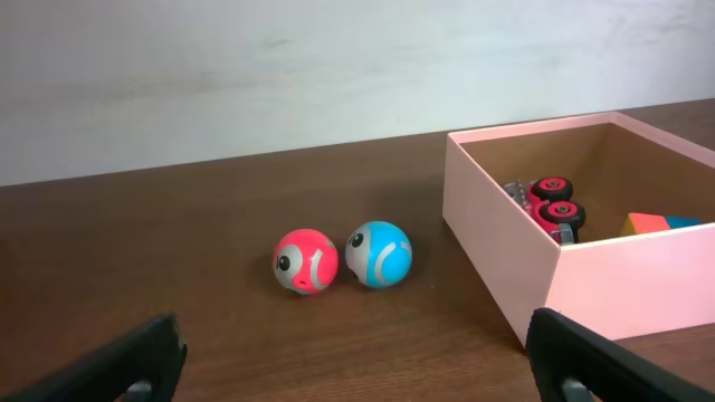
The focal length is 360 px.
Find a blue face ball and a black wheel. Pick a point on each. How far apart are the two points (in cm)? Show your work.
Blue face ball: at (378, 249), depth ≈ 30.1 cm
Black wheel: at (552, 189), depth ≈ 32.8 cm
Gap in the image plane ≈ 16.8 cm
Depth gap = 32.8 - 30.1 = 2.7 cm
Distance = sqrt(gap in the image plane^2 + depth gap^2) = sqrt(16.8^2 + 2.7^2) = 17.0 cm
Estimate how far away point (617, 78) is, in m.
0.629
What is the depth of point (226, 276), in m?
0.365
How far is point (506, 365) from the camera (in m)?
0.261
